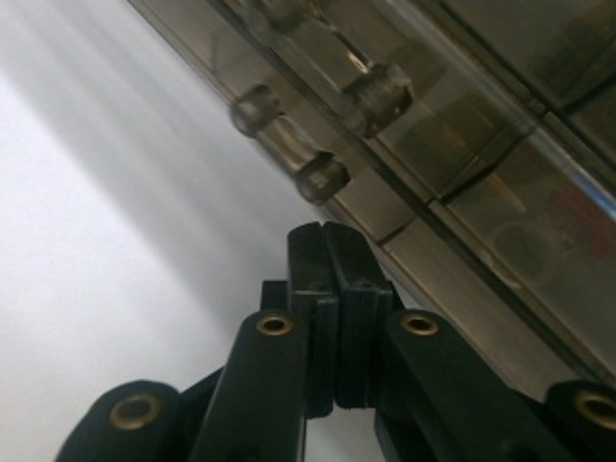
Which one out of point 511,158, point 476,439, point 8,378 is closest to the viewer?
point 476,439

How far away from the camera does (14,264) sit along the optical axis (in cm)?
10.2

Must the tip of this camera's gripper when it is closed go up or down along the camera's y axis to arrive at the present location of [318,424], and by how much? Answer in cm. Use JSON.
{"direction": "down", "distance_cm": 4.2}

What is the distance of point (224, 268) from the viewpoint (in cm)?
11.4

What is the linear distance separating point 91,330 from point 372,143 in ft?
0.270

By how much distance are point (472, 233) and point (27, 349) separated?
107mm

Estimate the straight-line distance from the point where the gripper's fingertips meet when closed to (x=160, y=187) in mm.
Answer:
47

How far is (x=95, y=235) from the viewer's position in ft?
0.357

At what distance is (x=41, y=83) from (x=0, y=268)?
0.056 metres

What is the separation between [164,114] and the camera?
0.406 ft

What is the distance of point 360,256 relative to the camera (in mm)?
82

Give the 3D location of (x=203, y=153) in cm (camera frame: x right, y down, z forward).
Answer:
(-3.1, -2.3, 12.3)

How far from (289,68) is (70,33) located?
82 mm

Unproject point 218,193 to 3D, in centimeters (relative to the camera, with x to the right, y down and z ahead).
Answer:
(-2.6, -1.1, 12.0)

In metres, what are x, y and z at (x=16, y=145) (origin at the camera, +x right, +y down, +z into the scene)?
(-0.082, -0.024, 0.111)

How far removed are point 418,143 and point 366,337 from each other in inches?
1.54

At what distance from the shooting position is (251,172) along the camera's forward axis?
0.124 metres

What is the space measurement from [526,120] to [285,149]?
65 millimetres

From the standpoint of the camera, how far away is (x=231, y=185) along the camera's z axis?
4.79 inches

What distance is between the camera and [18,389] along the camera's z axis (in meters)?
0.095

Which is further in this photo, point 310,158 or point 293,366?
point 310,158

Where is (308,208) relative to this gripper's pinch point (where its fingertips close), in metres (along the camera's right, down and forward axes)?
(0.000, -0.013, 0.012)

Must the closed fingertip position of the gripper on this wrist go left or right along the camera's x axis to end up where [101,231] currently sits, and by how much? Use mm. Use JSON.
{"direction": "left", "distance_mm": 57}

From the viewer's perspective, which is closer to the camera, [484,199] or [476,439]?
[476,439]

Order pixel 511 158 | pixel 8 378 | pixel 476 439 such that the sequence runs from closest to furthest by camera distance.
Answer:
pixel 476 439 → pixel 511 158 → pixel 8 378

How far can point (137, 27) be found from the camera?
0.429 feet

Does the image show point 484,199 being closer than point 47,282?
Yes
